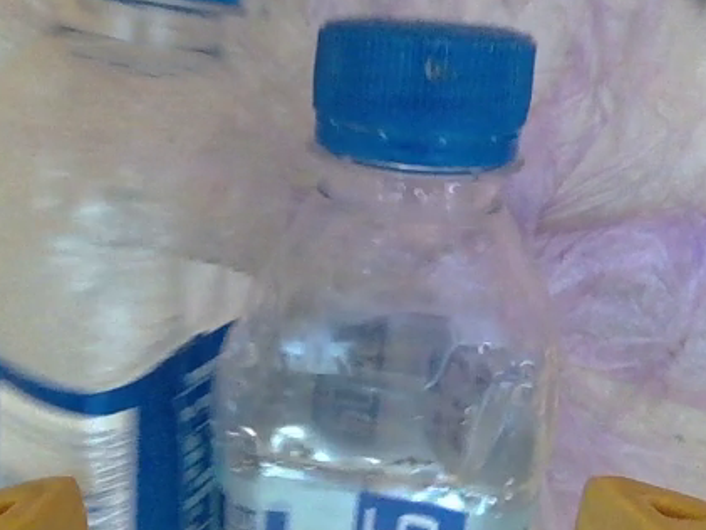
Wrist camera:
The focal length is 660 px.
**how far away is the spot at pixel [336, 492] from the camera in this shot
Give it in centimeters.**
~9.8cm

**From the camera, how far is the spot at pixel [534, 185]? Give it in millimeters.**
~146mm

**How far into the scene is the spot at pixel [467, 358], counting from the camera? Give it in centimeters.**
~9.4cm

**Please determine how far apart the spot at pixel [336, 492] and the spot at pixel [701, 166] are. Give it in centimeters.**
~10.5cm

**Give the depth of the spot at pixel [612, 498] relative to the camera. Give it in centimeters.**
~8.5cm

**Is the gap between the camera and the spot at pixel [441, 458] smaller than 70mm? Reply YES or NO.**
NO

